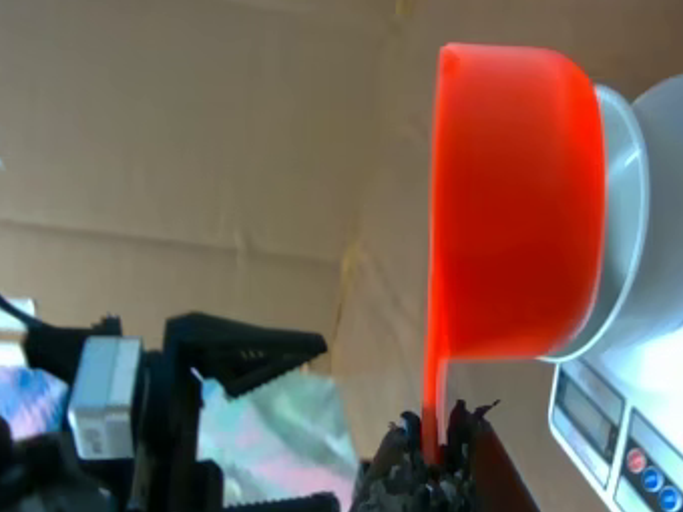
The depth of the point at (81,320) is 1.093 metres.
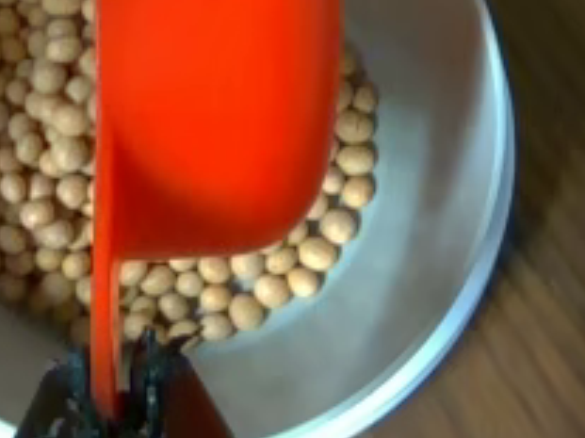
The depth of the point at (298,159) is 0.103 metres.
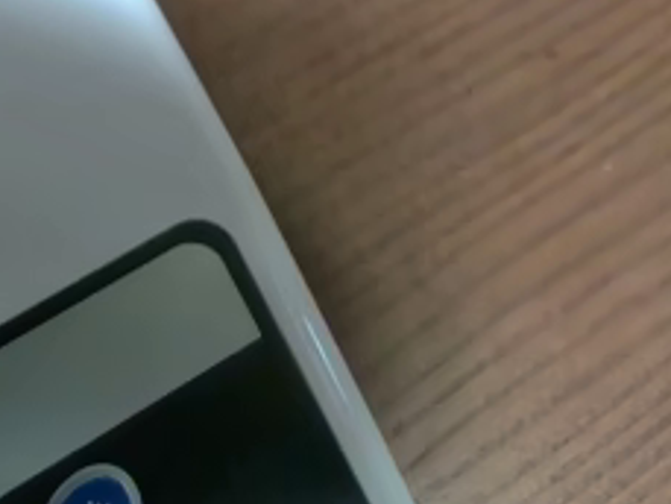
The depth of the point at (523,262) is 0.139 metres.
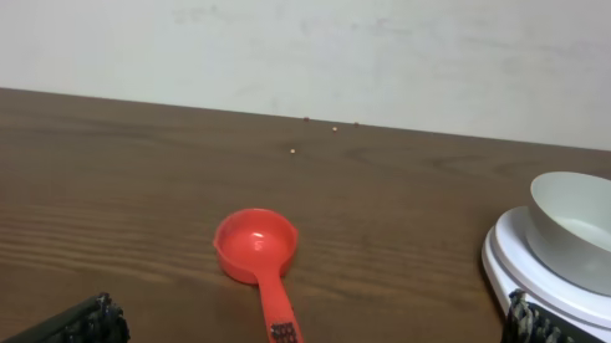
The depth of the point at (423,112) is 0.607 metres.
